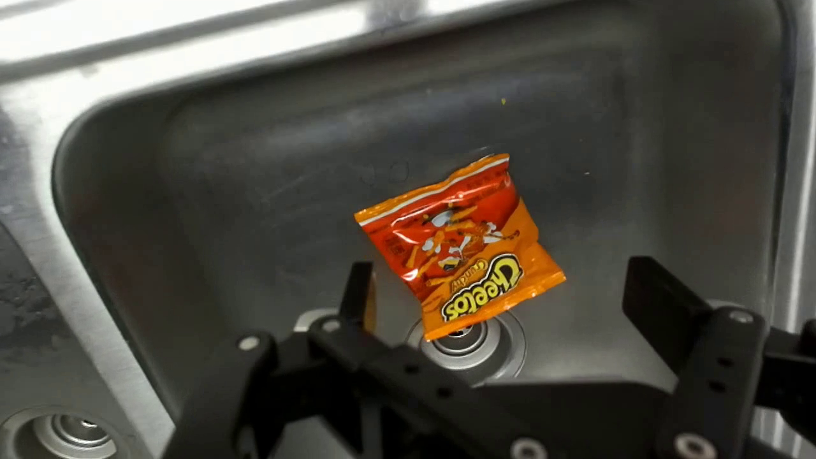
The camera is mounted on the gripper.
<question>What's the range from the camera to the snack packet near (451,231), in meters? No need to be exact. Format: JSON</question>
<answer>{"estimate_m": 0.34}</answer>
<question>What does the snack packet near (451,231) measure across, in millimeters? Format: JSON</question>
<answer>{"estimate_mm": 106}</answer>
